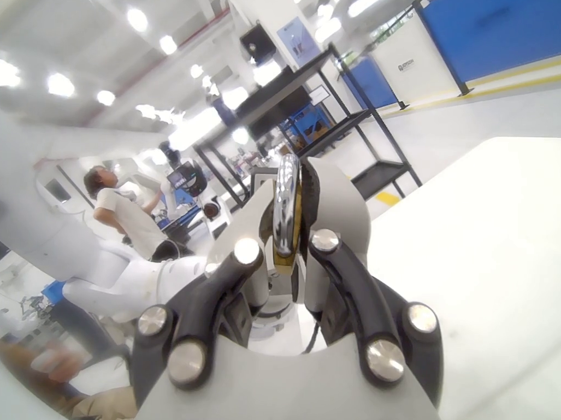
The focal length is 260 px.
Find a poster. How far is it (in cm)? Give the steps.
Location: (300, 44)
Edge pixels: (287, 50), (309, 34)
Apparent size = √((309 − 287)² + (50 − 34)²) = 27 px
Physical size ≈ 28.5 cm
Distance from the camera = focal length × physical size ÷ apparent size = 260 × 28.5 ÷ 27 = 274.4 cm
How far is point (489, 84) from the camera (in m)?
2.539
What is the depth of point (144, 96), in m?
4.752
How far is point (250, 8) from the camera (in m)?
2.511
